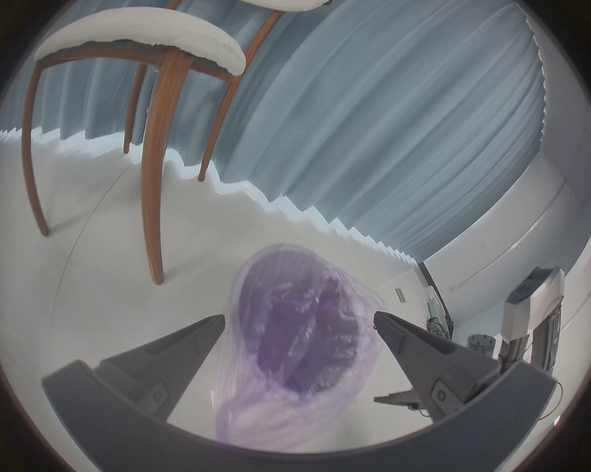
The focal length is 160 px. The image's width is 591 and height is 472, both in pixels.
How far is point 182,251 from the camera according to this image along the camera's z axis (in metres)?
0.376

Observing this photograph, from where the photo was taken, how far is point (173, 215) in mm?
413

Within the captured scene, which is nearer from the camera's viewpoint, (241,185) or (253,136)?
(253,136)

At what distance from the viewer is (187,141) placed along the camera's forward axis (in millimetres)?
459

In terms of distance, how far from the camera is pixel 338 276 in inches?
12.04

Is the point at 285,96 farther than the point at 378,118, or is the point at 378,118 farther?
the point at 378,118

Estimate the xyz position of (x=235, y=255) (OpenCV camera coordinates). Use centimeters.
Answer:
(-18.4, 6.1, 47.4)

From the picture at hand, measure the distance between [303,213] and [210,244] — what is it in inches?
21.42

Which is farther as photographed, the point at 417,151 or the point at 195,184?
the point at 417,151

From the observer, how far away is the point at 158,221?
19.3 cm

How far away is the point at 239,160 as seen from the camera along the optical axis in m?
0.543

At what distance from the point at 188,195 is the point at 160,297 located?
0.354m

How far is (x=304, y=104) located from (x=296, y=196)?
40.8 cm

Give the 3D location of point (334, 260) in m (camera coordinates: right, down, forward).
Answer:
(0.191, 0.119, 0.779)

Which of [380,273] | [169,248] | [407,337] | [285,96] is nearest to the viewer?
[407,337]

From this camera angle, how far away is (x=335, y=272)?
0.300m

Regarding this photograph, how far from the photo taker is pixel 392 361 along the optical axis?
56.4cm

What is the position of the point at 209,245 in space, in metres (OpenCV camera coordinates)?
(-0.253, 0.027, 0.441)

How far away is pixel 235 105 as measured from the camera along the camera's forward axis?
442mm

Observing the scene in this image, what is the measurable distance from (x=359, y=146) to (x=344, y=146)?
0.189ft

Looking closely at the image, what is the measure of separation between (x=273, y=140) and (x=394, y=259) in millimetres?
1468

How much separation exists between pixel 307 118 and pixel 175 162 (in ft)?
1.784

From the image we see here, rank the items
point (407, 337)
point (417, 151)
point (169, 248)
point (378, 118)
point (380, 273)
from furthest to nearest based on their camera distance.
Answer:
point (380, 273)
point (417, 151)
point (378, 118)
point (169, 248)
point (407, 337)
